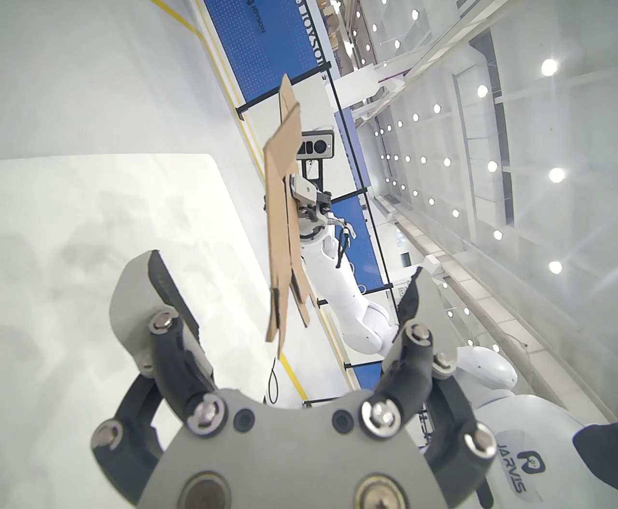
Which of these two is further from the camera: the table near (111, 233), the blue wall panel near (269, 44)? the blue wall panel
Which is closest to the camera between the point at (103, 304) and the point at (94, 96)? the point at (103, 304)
depth from camera for the point at (362, 191) 9.8 ft
Estimate the distance from the camera to the point at (338, 380). 11.1 ft
